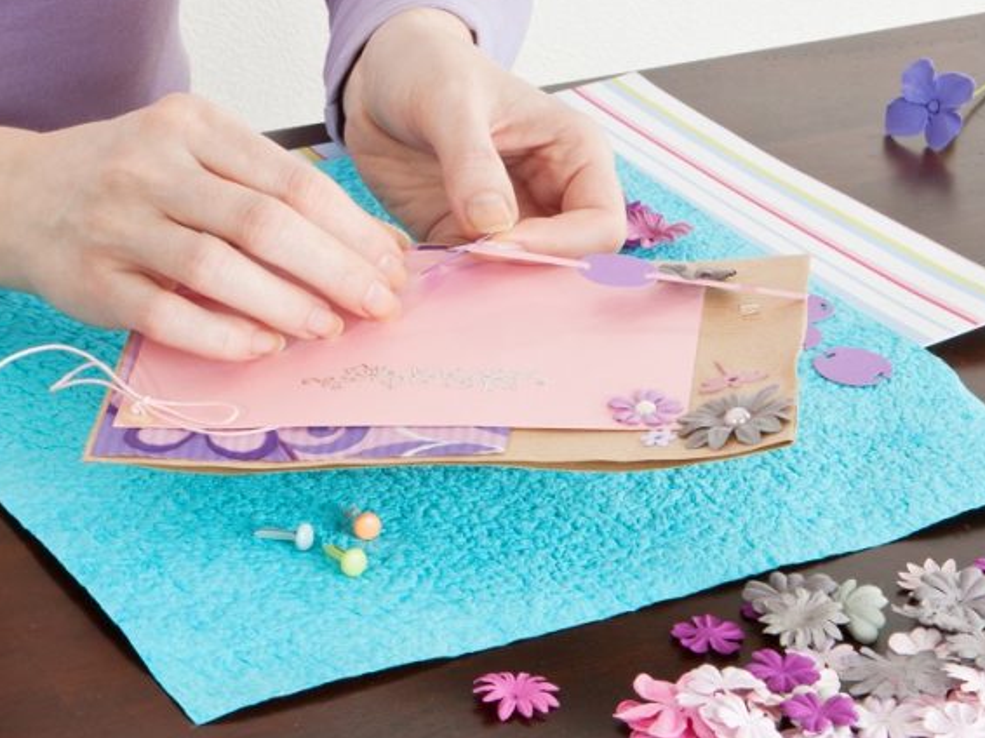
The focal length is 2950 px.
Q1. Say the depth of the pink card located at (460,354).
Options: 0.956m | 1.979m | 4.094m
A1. 0.956m

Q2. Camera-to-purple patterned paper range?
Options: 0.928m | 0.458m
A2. 0.928m

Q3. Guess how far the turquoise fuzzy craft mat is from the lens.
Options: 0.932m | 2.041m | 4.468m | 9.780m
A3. 0.932m

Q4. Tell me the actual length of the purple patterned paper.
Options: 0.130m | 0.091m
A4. 0.130m

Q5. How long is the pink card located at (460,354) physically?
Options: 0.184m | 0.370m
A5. 0.184m

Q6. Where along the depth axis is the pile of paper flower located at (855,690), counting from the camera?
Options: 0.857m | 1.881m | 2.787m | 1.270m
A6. 0.857m

